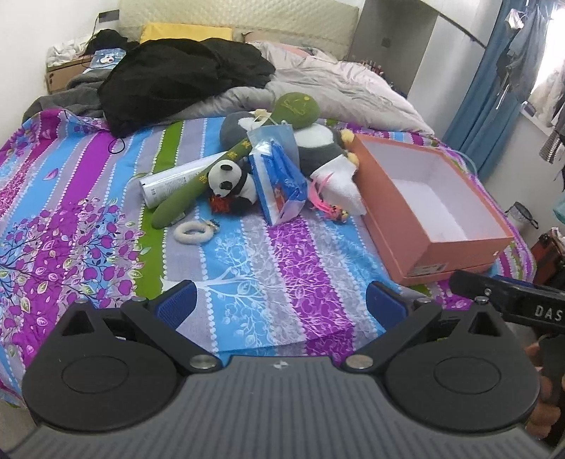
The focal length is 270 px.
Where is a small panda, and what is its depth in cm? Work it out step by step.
Position in the image: (234, 193)
Edges: (211, 189), (254, 184)
Size in the image = √((254 − 211)² + (189 − 184)²) = 43 px
Actual size ≈ 7.7 cm
Depth = focal length × actual size / size in the image = 270 × 7.7 / 43 = 48.3 cm
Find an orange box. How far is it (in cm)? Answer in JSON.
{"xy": [462, 233], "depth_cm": 57.8}
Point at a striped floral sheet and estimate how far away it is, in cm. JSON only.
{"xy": [285, 289], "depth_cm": 38.9}
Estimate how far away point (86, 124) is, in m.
0.554
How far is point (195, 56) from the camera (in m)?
0.623
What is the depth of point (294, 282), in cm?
39.7
